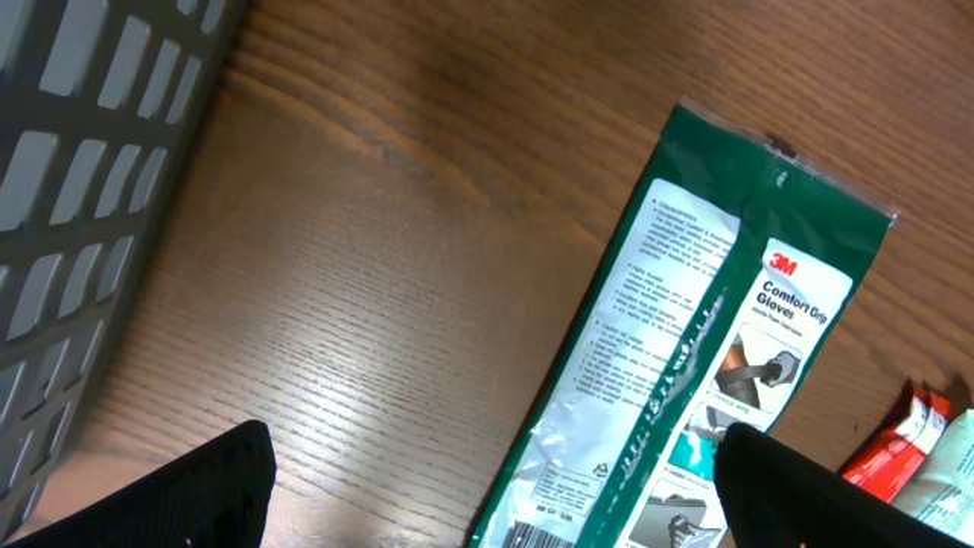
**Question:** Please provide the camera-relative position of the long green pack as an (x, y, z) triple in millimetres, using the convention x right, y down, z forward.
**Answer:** (131, -18, 253)

